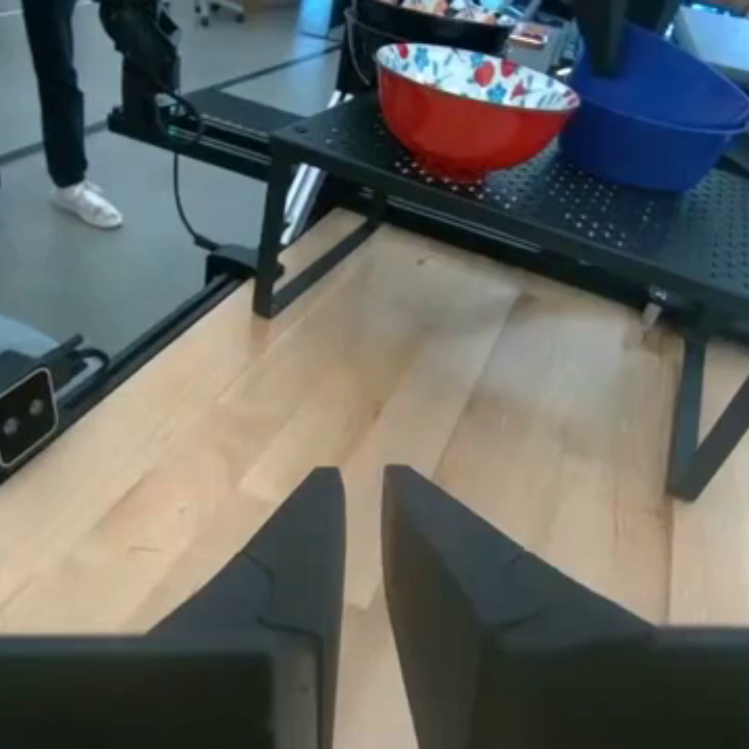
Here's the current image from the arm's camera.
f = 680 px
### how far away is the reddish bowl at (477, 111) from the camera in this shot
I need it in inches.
About 13.8 in.

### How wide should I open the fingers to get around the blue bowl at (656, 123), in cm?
About 11.1 cm.

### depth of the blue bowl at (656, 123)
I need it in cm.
About 40.1 cm.

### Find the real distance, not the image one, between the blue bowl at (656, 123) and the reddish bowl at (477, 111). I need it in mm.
About 131 mm.

